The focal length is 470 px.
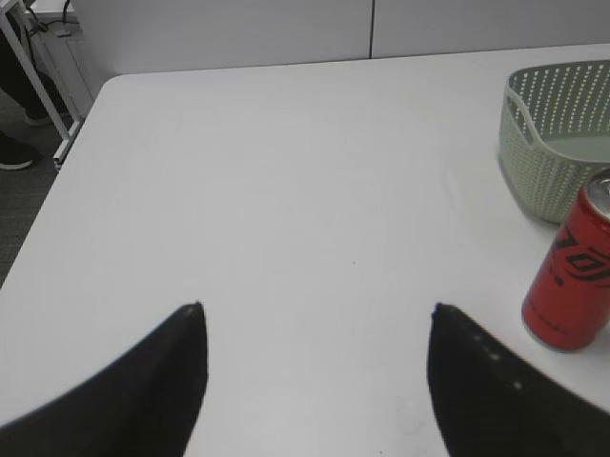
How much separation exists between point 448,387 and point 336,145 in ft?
1.532

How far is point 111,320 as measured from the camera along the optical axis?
394 millimetres

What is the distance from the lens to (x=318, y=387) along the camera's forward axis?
35.5 centimetres

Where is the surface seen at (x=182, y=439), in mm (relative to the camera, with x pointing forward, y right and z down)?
(102, -27, 49)

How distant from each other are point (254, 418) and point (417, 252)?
0.687 feet

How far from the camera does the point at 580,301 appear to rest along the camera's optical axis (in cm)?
31.2

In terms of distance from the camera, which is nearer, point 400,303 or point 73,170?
point 400,303

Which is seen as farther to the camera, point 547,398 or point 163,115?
point 163,115

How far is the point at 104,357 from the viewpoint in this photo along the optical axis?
37.1cm

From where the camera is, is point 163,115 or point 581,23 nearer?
point 163,115

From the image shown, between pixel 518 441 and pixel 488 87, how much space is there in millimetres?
646

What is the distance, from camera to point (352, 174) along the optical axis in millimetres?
520

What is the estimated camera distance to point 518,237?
0.457 meters

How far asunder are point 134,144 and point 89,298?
0.216m

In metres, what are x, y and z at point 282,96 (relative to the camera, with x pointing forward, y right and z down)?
(0.626, -0.034, -0.159)

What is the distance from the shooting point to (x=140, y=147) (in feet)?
1.810

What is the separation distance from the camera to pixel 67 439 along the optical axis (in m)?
0.064

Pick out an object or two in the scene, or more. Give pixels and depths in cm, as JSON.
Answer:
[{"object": "basket", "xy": [553, 171], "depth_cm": 40.2}, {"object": "cola", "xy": [571, 276], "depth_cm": 30.5}]
